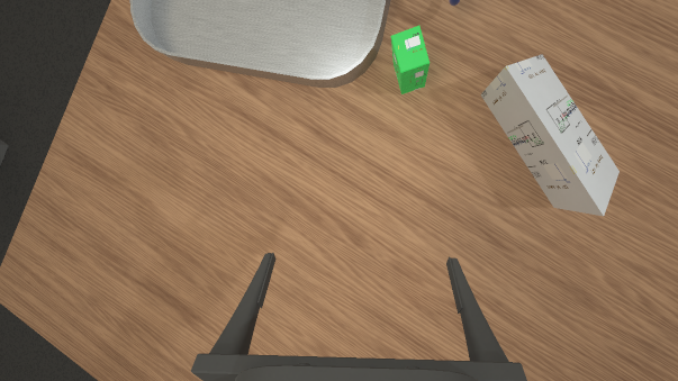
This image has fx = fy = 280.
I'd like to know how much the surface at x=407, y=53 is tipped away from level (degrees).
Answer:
0
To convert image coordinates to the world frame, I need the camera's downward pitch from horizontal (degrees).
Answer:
77
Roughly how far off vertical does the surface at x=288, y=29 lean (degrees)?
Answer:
90
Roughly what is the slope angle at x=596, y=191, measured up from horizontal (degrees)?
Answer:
47
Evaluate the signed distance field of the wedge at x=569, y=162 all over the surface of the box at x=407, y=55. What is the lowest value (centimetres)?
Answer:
6
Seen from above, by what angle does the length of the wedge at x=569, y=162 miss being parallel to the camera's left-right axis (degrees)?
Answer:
57
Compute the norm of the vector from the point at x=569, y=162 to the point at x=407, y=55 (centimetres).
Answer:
17
